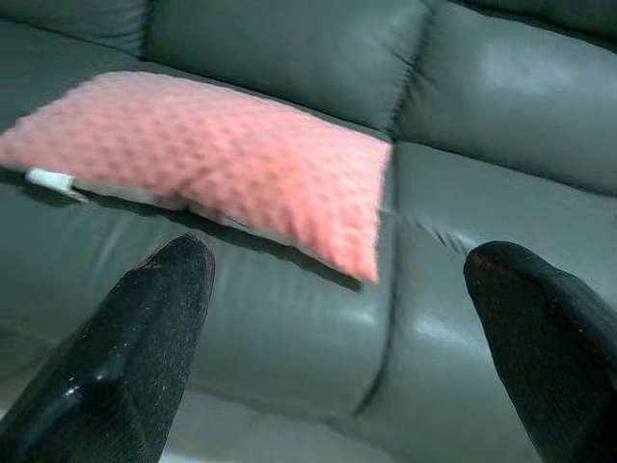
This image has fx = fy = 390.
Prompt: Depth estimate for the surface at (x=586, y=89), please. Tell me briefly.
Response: The camera is separated from the surface at (x=586, y=89) by 82.2 cm.

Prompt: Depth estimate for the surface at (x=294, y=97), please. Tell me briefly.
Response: In this image, the depth of the surface at (x=294, y=97) is roughly 82.8 cm.

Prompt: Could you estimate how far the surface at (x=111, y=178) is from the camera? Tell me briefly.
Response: From the viewpoint of this photo, the surface at (x=111, y=178) is 40.8 cm away.

